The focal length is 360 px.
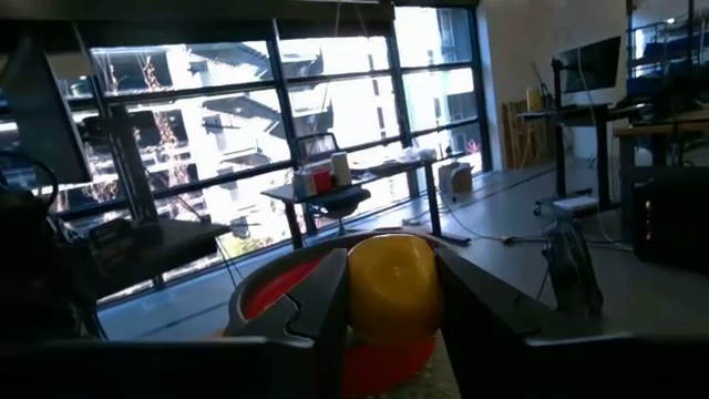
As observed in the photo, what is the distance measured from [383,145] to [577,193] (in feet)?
6.952

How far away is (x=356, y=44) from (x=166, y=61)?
1.963 metres

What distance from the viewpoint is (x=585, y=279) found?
1.661 m

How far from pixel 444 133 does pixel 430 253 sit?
16.432 feet

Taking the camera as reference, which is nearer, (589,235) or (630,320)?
(630,320)

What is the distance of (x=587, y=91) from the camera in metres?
2.794

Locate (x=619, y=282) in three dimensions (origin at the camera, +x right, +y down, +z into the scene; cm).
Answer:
(156.9, 50.3, 215.4)

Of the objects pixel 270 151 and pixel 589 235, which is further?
pixel 270 151

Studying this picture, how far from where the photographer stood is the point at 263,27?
135.82 inches

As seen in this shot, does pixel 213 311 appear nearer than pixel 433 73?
Yes

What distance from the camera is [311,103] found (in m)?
3.828

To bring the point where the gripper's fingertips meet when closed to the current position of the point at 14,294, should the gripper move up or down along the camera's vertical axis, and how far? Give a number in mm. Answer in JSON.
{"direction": "down", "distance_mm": 61}

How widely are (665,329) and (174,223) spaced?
218.1 cm

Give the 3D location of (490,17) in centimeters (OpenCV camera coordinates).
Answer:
(168.6, -238.5, 466.4)

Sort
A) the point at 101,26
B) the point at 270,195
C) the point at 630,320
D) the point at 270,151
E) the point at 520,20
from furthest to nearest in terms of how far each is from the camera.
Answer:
the point at 520,20
the point at 270,151
the point at 101,26
the point at 270,195
the point at 630,320

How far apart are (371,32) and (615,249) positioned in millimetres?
3143

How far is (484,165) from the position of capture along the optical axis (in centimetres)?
529.1

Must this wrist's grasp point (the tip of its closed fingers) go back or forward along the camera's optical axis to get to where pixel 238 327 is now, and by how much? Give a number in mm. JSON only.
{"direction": "forward", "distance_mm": 142}

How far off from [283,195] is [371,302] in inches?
91.85

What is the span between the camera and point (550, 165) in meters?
5.091

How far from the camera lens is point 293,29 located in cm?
360.9

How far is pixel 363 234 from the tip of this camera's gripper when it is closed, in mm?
306

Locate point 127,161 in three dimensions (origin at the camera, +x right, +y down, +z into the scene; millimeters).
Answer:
(-763, -124, 1161)

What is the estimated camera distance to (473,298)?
0.239 feet

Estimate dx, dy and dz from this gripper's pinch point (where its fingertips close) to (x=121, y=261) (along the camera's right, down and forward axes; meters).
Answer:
(-0.274, 0.049, 0.280)

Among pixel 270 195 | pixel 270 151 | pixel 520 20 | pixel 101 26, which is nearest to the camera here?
pixel 270 195

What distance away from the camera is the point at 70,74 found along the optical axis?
2.509 metres
